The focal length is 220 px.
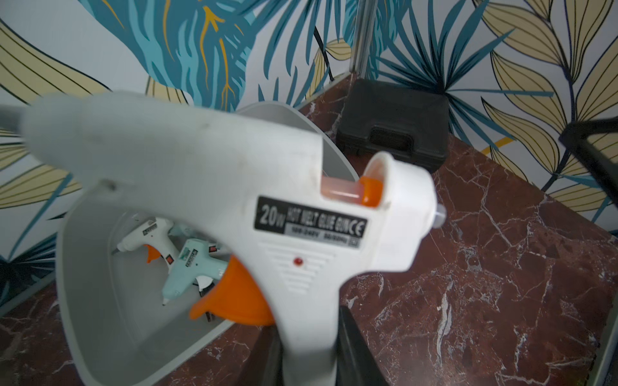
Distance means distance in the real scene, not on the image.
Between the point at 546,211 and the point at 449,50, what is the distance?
38.4 cm

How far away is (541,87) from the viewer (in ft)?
1.354

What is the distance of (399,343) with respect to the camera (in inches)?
13.70

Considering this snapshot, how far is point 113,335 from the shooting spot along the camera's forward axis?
1.057 feet

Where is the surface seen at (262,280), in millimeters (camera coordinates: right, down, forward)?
(-14, 25, 64)

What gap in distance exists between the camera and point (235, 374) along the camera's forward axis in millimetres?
332

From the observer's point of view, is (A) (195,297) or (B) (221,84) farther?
(B) (221,84)

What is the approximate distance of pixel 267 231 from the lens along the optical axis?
6.0 cm

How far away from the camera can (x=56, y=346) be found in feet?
1.148

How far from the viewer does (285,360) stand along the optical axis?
74 millimetres

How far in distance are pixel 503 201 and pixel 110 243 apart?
0.795 meters

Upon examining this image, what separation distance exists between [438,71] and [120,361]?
80.4cm

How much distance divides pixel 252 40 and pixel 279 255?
1.600 ft

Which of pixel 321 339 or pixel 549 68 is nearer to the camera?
pixel 321 339

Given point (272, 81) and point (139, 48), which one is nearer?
point (139, 48)

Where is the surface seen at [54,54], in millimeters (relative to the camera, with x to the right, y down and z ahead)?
(-317, -161, 269)

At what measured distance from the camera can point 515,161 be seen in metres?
0.525

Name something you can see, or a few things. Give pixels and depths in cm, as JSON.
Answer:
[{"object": "white hot melt glue gun", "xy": [200, 173], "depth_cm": 5.3}]
